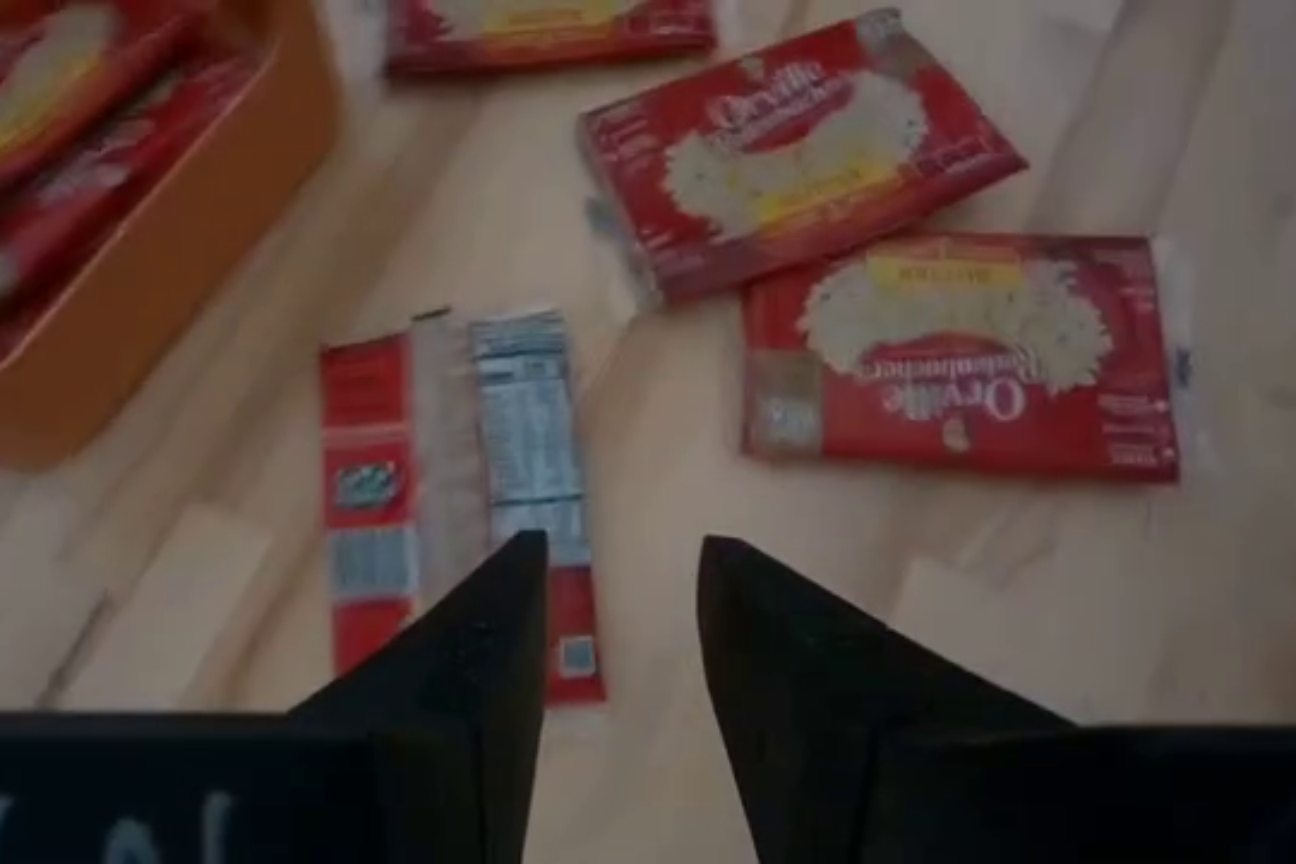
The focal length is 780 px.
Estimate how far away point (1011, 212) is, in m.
0.339
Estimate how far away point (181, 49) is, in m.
0.328
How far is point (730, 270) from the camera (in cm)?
32.2
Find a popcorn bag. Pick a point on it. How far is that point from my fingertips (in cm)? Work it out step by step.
Where the fingertips would meet: pixel (637, 574), depth ≈ 11.0 cm
Popcorn bag: pixel (764, 164), depth ≈ 33.4 cm
Ahead = object depth - fingertip depth = 33.4 - 11.0 = 22.4 cm
Right of the fingertips ≈ 7.6 cm
Down from the fingertips ≈ -13.8 cm
Straight-line distance = √(ahead² + right² + down²) = √(22.4² + 7.6² + (-13.8)²) = 27.4 cm
